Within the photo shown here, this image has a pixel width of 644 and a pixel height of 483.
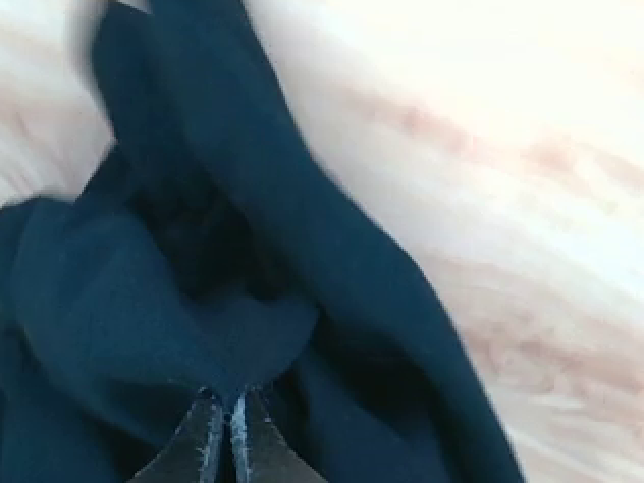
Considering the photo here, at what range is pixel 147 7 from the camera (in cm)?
33.2

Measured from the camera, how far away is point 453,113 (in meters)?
0.355

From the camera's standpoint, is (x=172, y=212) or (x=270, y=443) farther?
(x=172, y=212)

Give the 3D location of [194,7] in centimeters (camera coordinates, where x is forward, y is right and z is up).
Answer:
(33.1, -5.3, 9.7)

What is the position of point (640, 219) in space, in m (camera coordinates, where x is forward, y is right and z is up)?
(0.357, 0.136, 0.009)

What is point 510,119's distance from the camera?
357 millimetres

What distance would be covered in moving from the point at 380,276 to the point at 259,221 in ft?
0.168

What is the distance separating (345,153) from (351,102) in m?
0.023

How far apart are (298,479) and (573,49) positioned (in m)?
0.311

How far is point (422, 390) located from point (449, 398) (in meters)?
0.010

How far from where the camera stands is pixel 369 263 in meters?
0.311

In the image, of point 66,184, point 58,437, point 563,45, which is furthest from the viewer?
point 563,45

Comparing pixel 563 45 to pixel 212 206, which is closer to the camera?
pixel 212 206

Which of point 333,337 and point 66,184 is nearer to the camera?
point 333,337

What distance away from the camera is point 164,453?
4.18 inches

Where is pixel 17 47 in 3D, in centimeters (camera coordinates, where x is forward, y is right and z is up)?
(34.0, -13.3, 8.5)

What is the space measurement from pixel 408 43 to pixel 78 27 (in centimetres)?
14.5

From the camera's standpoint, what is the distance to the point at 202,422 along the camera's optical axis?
12.1 centimetres

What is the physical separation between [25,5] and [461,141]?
200 millimetres

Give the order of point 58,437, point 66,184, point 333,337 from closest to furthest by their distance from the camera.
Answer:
point 58,437
point 333,337
point 66,184

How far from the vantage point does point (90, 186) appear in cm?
32.8

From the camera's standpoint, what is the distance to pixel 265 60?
0.347m

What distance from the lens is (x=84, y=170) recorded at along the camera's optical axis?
1.099 feet
